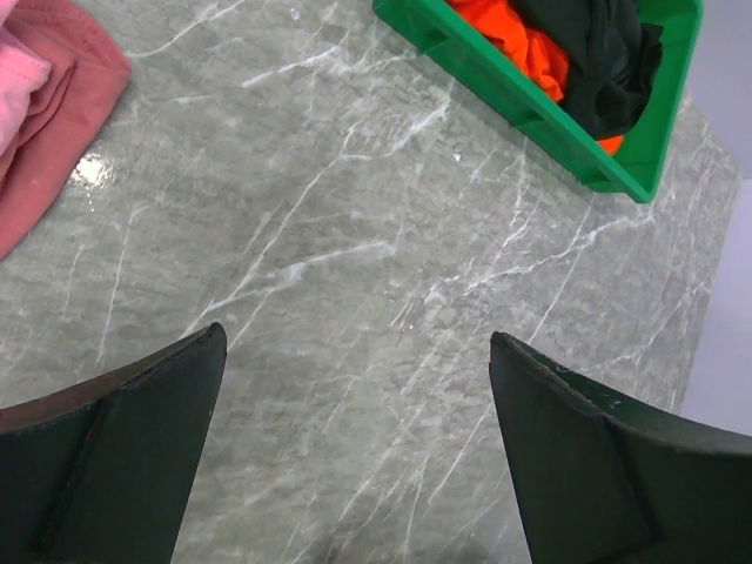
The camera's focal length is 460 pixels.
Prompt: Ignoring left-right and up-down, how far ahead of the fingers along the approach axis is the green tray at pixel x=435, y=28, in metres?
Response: 0.283m

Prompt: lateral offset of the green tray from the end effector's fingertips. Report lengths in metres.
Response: right by 0.048m

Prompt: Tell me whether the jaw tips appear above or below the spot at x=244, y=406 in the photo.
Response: above

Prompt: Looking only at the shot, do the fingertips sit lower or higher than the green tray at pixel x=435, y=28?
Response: lower

